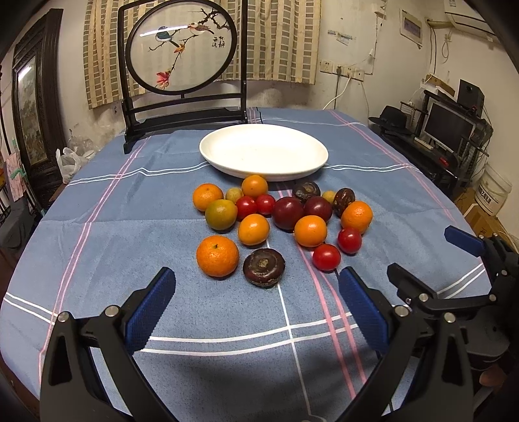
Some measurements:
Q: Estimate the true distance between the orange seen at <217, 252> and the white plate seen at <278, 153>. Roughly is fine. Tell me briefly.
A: Looks like 11 inches.
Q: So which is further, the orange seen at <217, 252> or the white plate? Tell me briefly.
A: I'd go with the white plate.
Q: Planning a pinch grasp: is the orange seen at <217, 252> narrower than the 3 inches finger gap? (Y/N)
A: Y
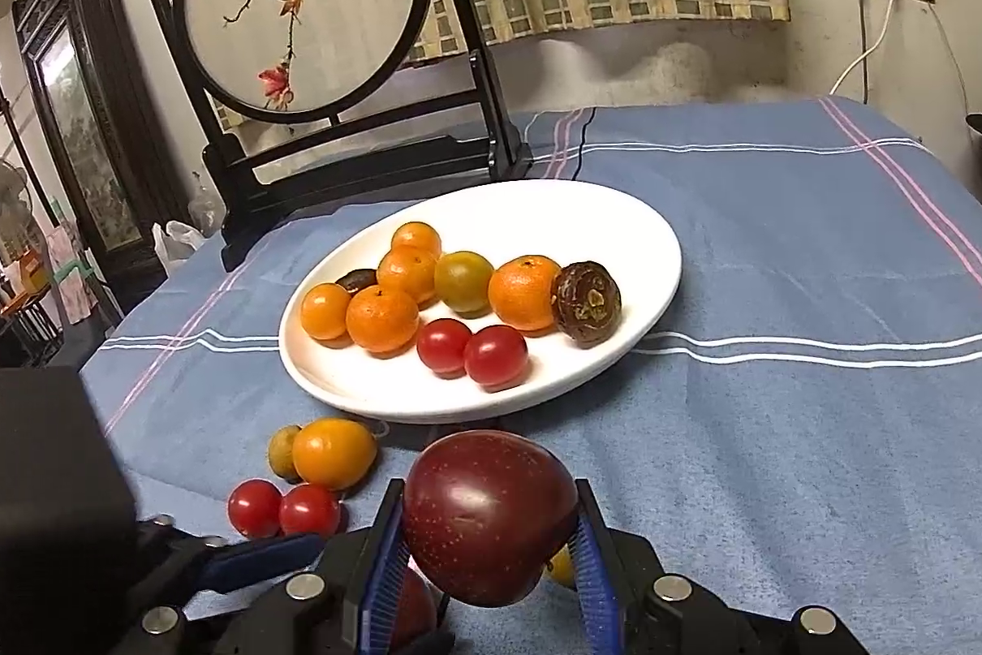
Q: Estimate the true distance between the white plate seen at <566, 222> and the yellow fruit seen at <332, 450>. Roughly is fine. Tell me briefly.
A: Looks like 9 inches.
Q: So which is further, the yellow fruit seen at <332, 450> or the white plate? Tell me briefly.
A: I'd go with the white plate.
